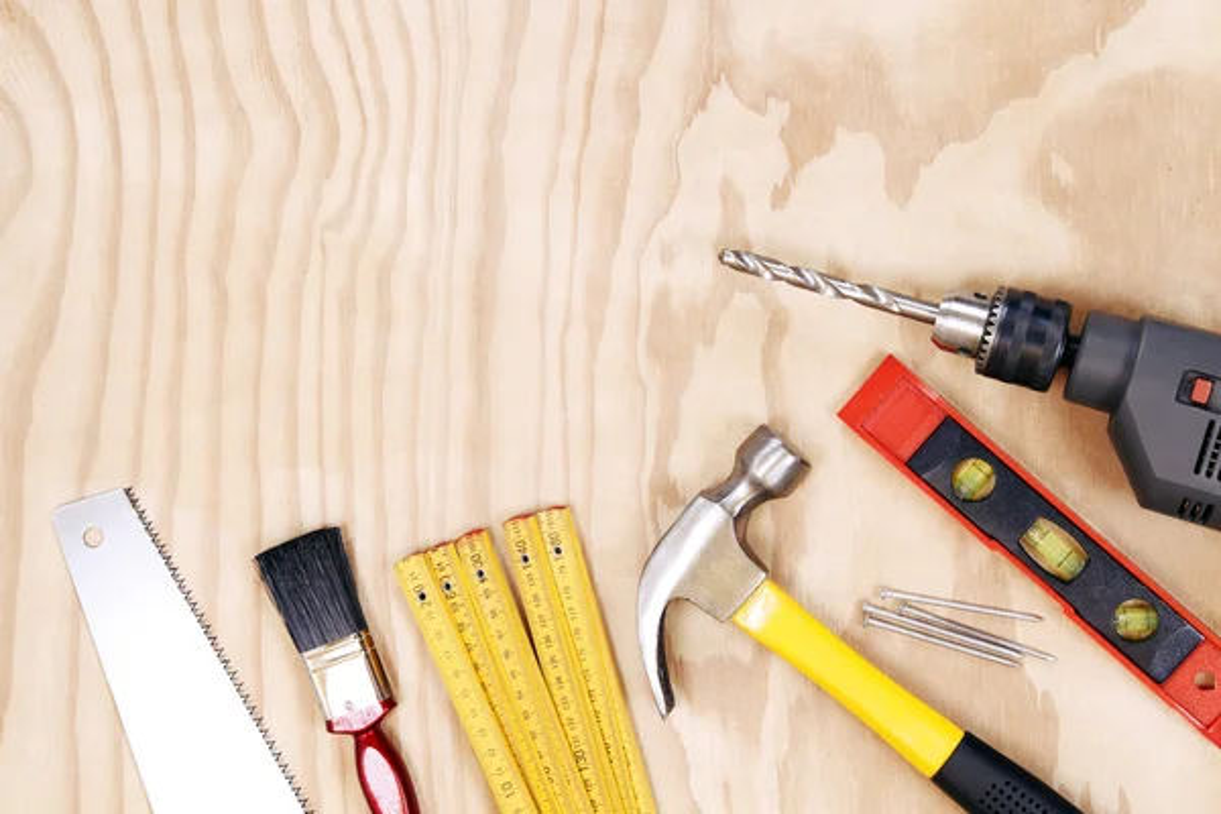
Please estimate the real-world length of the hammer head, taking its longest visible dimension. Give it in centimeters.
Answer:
Roughly 12.3 cm.
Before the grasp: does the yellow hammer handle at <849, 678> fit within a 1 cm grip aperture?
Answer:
No.
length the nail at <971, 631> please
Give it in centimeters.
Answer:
Roughly 7.5 cm.
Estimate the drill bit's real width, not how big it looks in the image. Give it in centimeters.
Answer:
Roughly 0.9 cm.
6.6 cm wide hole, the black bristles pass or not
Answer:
Yes.
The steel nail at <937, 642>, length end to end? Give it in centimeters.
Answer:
Roughly 7.3 cm.
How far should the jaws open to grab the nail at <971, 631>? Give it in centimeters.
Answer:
Roughly 0.4 cm.
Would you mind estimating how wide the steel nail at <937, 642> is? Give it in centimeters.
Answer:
Roughly 0.4 cm.
